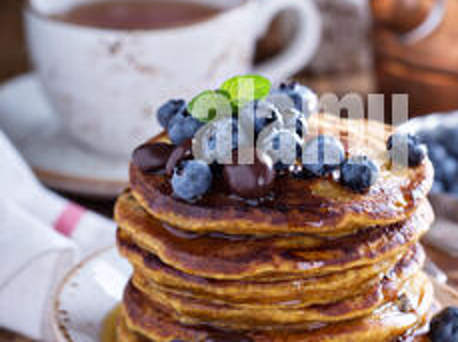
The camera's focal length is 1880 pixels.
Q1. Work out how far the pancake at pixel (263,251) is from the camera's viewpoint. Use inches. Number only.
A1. 23.3

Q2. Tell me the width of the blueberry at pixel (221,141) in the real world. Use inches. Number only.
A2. 0.6

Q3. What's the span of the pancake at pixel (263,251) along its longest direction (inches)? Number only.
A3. 3.6

